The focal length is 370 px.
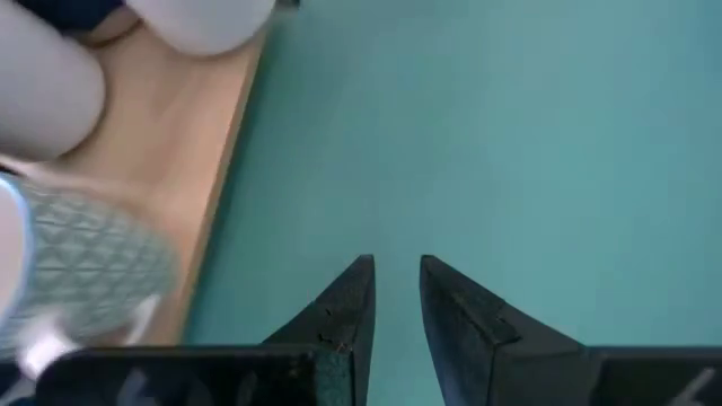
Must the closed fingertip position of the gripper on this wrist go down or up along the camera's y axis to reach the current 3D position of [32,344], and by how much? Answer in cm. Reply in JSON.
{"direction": "down", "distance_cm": 3.4}

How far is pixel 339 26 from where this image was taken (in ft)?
0.98

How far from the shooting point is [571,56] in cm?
26.4

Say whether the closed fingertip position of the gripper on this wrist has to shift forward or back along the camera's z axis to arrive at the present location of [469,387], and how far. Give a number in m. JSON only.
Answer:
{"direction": "back", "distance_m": 0.042}

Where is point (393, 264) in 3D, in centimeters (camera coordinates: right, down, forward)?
(2.0, 4.1, 25.8)

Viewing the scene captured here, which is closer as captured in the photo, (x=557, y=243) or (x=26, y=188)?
(x=26, y=188)

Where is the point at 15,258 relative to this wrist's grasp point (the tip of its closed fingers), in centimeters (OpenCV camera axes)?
(-14.1, 0.0, 2.6)

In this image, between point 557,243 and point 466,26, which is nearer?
point 557,243

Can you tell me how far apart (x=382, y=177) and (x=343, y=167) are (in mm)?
31

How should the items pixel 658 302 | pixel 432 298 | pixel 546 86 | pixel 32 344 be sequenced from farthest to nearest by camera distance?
pixel 546 86 > pixel 658 302 > pixel 32 344 > pixel 432 298

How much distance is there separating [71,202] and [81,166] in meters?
0.12

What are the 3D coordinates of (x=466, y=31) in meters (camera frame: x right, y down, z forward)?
(0.079, -0.136, 0.281)

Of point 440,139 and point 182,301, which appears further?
point 440,139

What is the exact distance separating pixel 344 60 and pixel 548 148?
0.553ft

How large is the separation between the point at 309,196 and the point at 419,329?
0.406 ft

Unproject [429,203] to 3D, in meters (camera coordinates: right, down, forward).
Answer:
(0.046, -0.002, 0.262)

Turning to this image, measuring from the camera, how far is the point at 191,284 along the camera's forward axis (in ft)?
0.78

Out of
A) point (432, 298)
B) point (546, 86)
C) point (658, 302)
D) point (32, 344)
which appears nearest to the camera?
point (432, 298)

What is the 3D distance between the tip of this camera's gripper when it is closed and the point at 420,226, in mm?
153

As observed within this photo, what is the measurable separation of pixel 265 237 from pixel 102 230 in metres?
0.12

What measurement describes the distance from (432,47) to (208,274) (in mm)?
247

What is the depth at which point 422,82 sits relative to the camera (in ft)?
0.92

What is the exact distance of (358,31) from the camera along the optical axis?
11.64 inches

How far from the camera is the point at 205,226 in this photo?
0.24 meters

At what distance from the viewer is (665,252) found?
231mm

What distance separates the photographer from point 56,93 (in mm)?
236

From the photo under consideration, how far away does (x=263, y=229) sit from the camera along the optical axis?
279 mm
